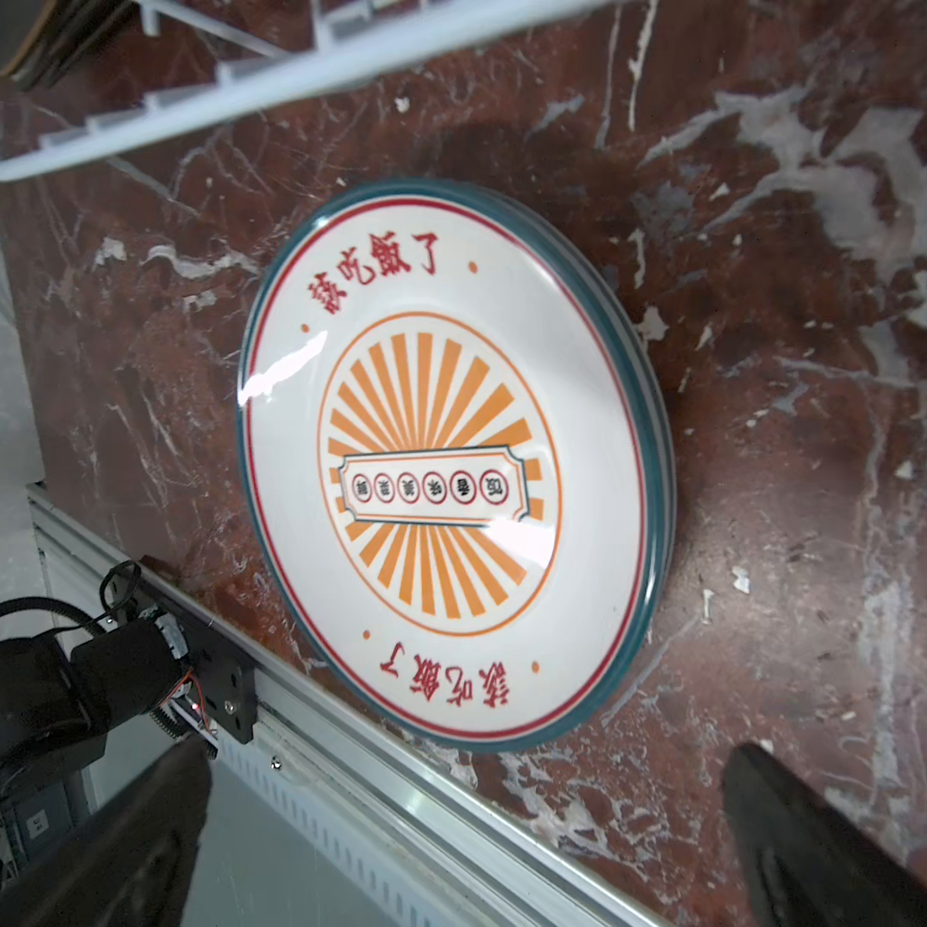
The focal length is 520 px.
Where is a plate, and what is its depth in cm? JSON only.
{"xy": [459, 452], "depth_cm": 20.2}
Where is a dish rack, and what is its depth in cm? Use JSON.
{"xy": [371, 40], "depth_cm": 7.4}
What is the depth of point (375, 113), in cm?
21.2
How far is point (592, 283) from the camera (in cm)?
14.9
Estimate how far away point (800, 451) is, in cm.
15.2
